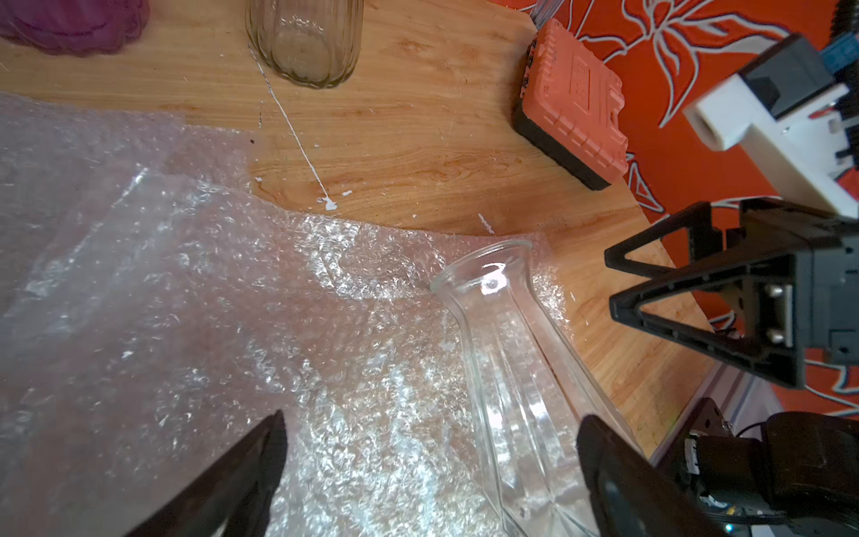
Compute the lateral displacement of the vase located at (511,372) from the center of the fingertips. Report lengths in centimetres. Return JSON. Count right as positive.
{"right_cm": 7.3}
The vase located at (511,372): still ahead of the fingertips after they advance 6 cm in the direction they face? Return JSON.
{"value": true}
